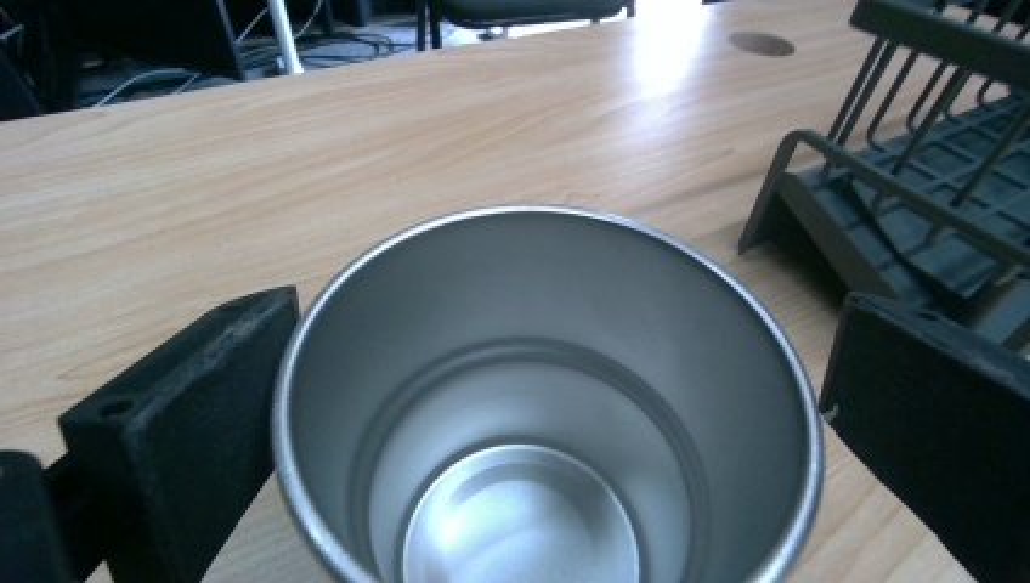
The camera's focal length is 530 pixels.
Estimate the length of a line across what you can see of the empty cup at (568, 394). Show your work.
True span ≈ 7.2 cm
Edge pixels: (275, 394), (810, 394)
Apparent span = 810 − 275 = 535 px
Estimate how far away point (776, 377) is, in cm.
8.3
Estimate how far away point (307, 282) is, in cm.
20.5
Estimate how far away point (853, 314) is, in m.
0.079
